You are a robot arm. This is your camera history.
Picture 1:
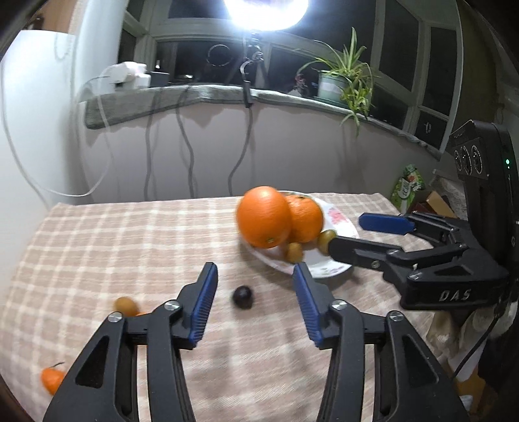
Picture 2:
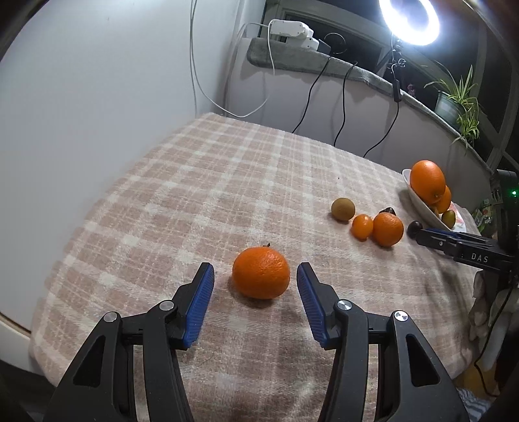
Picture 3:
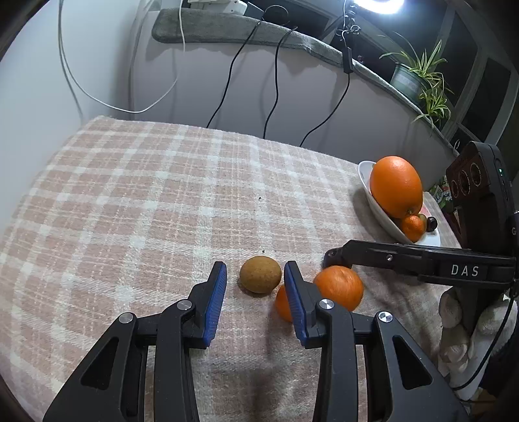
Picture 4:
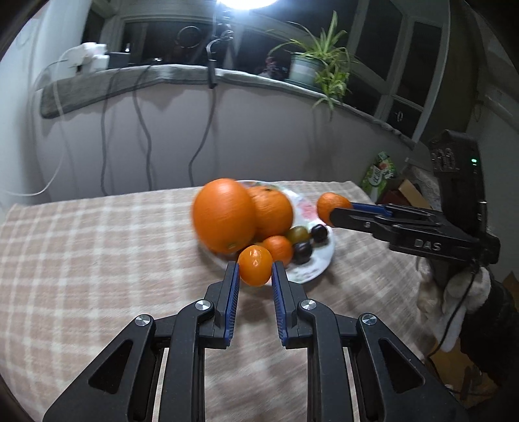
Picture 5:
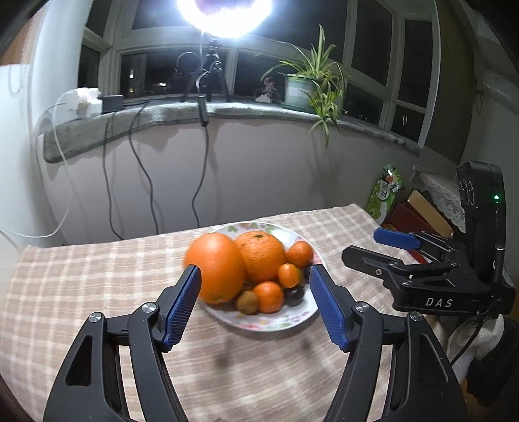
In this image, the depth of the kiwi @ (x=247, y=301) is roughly 7.7 inches.
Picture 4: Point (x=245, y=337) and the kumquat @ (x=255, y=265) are 3.6 inches apart.
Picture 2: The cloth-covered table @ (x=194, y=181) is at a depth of 8.2 inches.
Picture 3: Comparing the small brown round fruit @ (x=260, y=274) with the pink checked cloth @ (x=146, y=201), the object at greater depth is the pink checked cloth.
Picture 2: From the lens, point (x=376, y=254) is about 7.0 inches away.
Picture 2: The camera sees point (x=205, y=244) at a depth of 6.0 inches.
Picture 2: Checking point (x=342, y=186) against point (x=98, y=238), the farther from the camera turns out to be point (x=342, y=186).
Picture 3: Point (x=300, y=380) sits 3.7 inches from the camera.
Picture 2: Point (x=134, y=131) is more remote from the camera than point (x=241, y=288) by 3.0 inches.
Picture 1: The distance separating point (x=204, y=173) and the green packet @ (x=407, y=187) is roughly 32.5 inches.
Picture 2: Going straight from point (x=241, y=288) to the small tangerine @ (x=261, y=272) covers 0.7 inches.
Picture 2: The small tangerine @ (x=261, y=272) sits 4.5 inches from the camera.
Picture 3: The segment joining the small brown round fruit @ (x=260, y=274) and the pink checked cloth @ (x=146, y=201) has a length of 4.4 inches.
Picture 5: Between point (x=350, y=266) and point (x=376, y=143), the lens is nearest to point (x=350, y=266).
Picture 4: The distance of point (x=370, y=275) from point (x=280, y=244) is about 6.4 inches.
